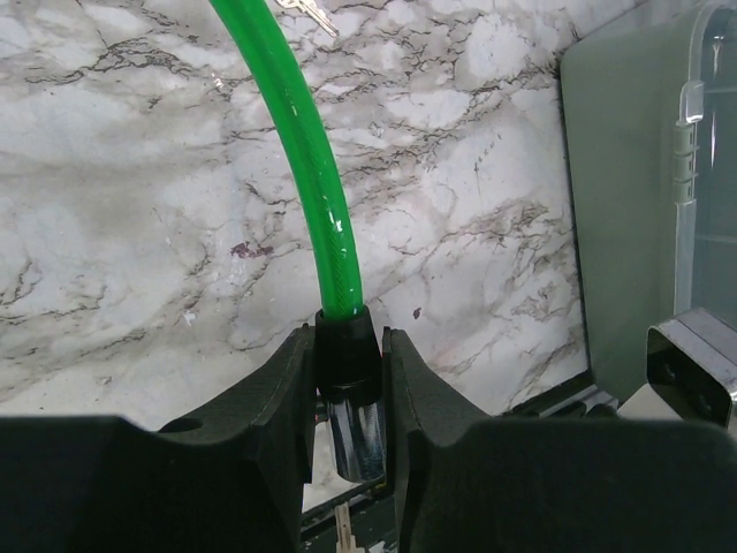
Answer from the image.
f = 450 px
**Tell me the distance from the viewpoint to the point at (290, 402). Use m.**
0.093 m

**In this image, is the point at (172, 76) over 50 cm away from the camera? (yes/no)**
no

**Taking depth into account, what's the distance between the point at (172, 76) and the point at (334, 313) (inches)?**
6.3 in

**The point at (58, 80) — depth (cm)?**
19.0 cm

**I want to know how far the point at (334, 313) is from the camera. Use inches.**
5.2 in

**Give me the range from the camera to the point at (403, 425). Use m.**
0.076 m

